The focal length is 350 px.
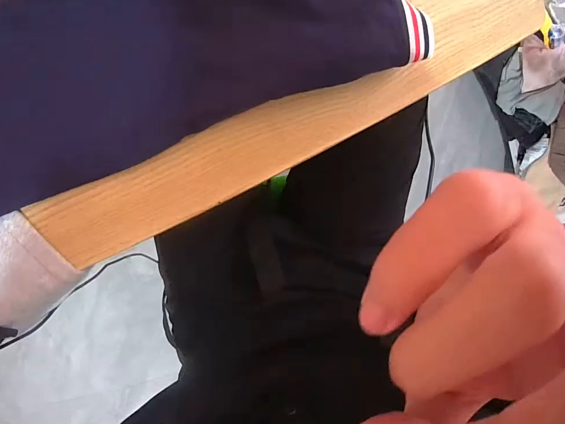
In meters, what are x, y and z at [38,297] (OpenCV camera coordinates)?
(-0.246, 0.100, 0.297)

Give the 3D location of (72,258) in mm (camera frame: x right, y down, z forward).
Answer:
(-198, 52, 295)

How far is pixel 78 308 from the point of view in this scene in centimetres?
111.1

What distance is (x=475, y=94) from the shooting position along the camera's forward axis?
110.5 cm

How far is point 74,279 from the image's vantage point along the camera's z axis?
0.301m

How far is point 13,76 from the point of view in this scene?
0.229 m

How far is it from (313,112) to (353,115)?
0.038m

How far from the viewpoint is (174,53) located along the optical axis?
0.246m

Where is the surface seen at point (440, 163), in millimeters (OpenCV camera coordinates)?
(545, -146, 1114)

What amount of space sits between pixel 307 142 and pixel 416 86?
0.123 metres

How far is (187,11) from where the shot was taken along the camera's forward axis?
23.3 centimetres

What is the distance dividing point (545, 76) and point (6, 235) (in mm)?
1365

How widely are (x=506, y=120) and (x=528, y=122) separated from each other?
84mm

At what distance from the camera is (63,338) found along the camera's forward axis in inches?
45.63

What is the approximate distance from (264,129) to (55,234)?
22.0 centimetres

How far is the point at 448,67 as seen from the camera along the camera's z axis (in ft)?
1.001

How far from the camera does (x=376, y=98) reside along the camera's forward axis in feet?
0.993
